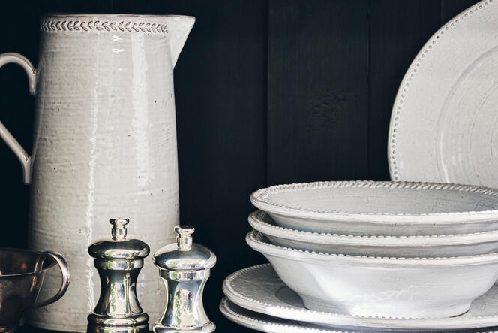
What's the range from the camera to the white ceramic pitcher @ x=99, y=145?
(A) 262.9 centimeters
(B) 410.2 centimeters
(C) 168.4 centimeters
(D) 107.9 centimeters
(D)

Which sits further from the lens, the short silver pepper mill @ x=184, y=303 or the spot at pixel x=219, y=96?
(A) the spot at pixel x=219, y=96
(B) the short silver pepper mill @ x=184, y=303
(A)

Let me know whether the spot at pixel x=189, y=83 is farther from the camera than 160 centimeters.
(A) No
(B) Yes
(A)

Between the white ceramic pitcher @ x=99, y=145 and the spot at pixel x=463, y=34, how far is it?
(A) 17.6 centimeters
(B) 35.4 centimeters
(B)

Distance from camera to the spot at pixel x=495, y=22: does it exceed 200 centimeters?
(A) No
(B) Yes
(A)

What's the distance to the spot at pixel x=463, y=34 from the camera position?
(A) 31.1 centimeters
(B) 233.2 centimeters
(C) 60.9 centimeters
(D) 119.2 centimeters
(D)

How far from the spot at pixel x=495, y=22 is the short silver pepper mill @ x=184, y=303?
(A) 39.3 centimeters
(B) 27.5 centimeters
(A)

